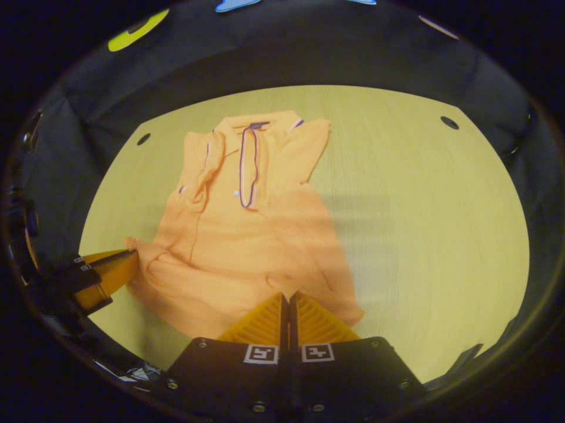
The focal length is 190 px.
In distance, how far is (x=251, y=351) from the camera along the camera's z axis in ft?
0.199

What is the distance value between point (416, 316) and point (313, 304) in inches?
5.71

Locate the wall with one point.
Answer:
(287,53)

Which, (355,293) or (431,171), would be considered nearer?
(355,293)

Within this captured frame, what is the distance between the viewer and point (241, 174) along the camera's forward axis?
0.808 ft

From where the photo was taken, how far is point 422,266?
0.548ft

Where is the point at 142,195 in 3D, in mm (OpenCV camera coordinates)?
(-278, -37, 296)

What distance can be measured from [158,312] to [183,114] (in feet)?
1.849

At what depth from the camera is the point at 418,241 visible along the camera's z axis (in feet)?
0.596

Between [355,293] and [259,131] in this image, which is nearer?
[355,293]

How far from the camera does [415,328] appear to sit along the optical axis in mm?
134

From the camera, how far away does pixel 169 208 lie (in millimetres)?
246

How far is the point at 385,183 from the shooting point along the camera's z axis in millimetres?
227

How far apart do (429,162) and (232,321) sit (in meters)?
0.380

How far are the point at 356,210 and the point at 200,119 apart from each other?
0.438 metres

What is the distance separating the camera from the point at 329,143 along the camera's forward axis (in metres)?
0.277

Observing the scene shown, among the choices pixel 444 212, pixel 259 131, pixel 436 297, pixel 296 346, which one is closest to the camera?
pixel 296 346

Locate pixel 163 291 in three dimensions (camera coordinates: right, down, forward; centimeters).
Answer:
(-15.2, 11.3, 18.3)
